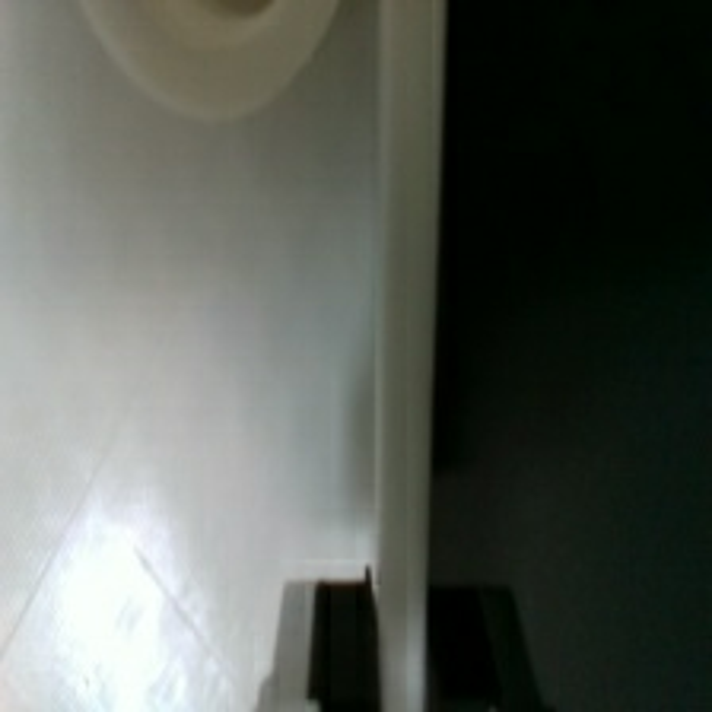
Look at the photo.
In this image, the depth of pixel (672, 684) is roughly 115 mm.
